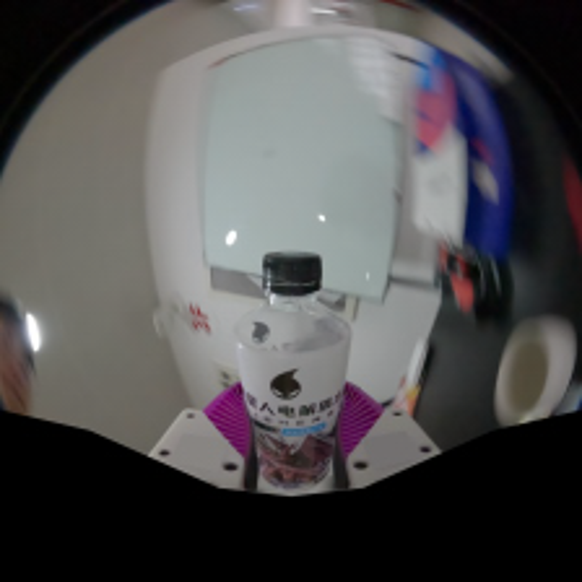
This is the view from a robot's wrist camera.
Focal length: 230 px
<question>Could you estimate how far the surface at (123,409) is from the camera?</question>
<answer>4.9 feet</answer>
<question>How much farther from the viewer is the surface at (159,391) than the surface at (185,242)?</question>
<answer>1.4 feet</answer>
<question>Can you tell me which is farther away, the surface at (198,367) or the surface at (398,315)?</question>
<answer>the surface at (198,367)</answer>
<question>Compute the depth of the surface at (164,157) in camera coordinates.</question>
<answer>4.3 feet</answer>
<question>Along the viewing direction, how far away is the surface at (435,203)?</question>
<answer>1.2 feet</answer>
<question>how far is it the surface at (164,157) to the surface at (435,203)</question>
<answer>5.9 feet</answer>
